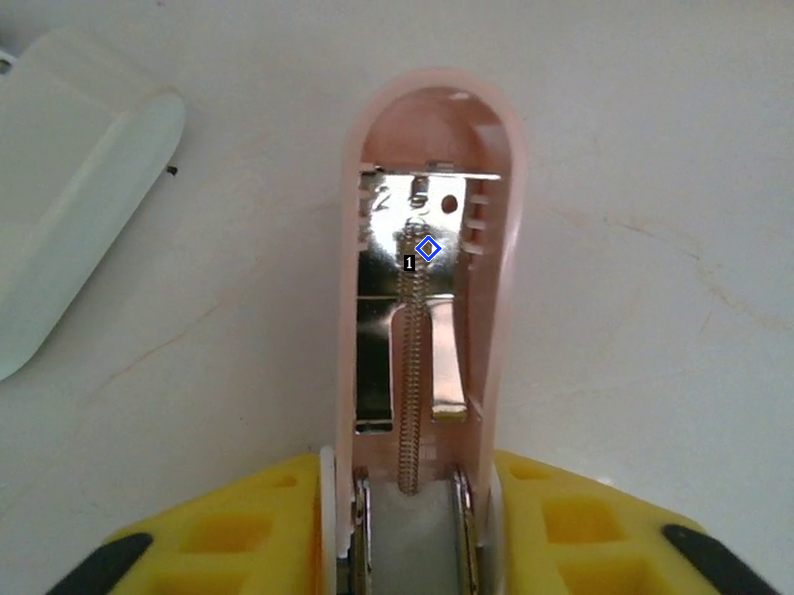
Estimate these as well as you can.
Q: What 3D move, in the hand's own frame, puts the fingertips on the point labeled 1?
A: Estimate: 0 cm to the right, 5 cm up and 0 cm back.
